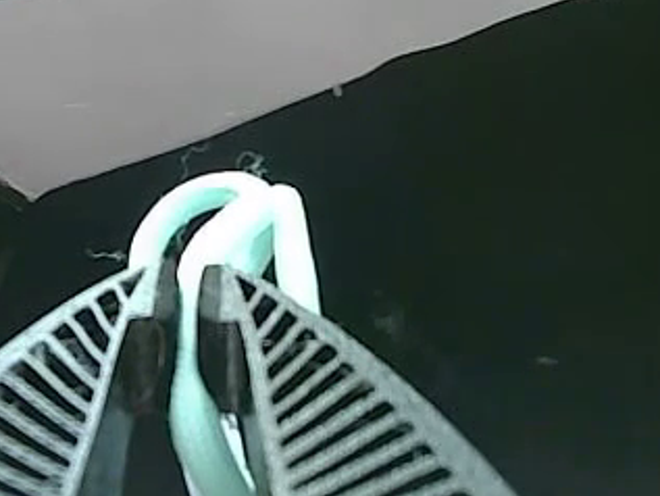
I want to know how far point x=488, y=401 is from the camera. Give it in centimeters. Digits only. 45.5
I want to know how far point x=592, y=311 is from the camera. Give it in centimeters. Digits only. 44.5
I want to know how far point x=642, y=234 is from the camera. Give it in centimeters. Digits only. 45.0
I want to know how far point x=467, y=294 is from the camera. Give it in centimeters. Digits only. 49.0
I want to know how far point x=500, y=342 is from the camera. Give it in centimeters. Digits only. 46.6
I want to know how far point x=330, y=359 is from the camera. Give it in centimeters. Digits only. 11.7
